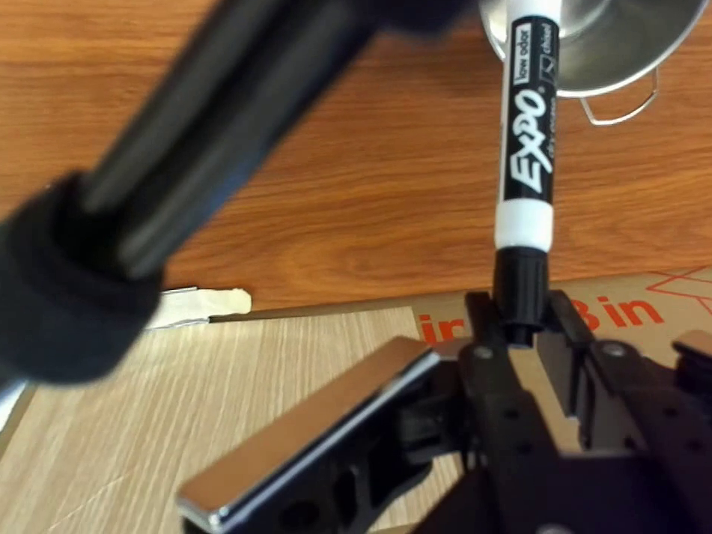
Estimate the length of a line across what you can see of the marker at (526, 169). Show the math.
Real size: about 1.6 cm
Opposite edges: (501, 168), (553, 171)
Size in pixels = sqrt((553 - 501)^2 + (171 - 168)^2) = 52 px
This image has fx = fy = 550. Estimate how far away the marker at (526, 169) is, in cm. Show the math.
Depth = focal length * real size / size in pixels = 550 * 1.6 / 52 = 16.9 cm
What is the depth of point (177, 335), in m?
0.340
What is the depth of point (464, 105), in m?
0.292
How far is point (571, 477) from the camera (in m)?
0.086
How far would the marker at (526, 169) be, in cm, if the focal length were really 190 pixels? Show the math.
Depth = focal length * real size / size in pixels = 190 * 1.6 / 52 = 5.8 cm
